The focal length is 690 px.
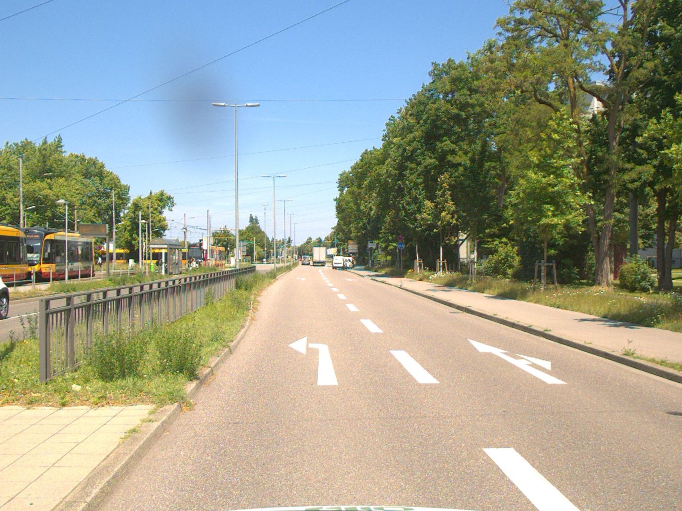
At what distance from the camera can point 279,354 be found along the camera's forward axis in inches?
436

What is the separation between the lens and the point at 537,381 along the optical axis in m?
8.88

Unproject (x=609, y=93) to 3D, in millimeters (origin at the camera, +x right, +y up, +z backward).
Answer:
(10717, 6192, -27720)

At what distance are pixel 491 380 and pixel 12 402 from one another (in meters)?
5.64

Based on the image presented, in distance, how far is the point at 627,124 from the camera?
30.9 meters

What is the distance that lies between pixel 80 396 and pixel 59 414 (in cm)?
57

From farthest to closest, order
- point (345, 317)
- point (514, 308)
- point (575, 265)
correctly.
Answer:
1. point (575, 265)
2. point (514, 308)
3. point (345, 317)

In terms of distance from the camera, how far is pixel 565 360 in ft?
35.2

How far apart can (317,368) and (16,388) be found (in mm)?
3951

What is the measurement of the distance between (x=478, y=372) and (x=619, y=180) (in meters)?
21.4

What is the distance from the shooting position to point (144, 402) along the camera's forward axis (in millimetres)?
6649

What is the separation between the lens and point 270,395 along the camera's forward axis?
7.83 m

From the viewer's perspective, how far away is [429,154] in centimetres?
5183

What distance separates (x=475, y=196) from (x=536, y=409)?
1059 inches

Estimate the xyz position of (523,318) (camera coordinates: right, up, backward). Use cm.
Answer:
(440, -146, -1671)

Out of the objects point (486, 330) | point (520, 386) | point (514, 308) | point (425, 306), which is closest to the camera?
point (520, 386)

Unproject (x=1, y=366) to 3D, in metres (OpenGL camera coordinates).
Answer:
(-4.04, -1.26, -8.08)

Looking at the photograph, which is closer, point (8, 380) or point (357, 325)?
point (8, 380)

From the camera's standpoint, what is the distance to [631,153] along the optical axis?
3086 cm

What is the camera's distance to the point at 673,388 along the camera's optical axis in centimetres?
847

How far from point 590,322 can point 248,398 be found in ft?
33.6

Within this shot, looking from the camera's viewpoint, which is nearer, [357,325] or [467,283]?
[357,325]

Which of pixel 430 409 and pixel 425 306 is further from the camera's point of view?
pixel 425 306
